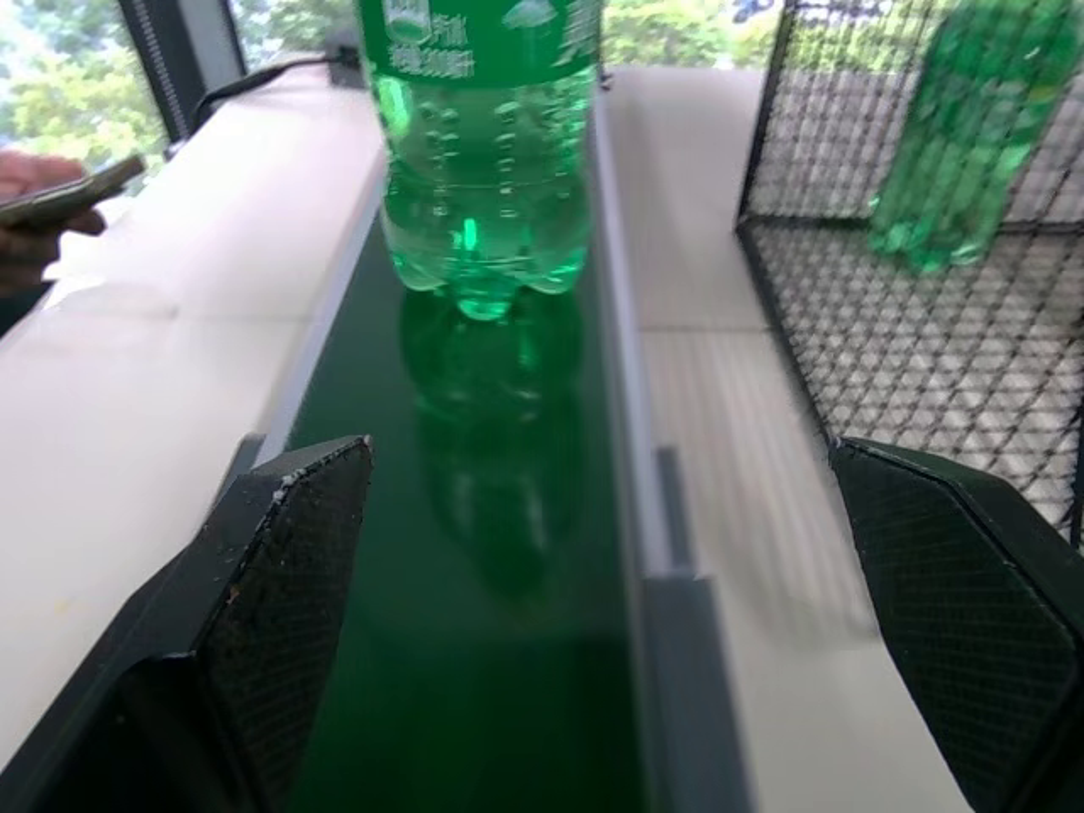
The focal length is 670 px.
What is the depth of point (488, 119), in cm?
17.3
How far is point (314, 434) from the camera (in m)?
0.176
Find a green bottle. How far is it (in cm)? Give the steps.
Location: (939, 193)
Edges: (914, 96), (1030, 152)
Apparent size = √((1030 - 914)² + (152 - 96)²) = 129 px
Real size ≈ 5.7 cm
Depth = focal length · real size / apparent size = 670 · 5.7 / 129 = 29.6 cm
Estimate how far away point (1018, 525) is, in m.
0.067
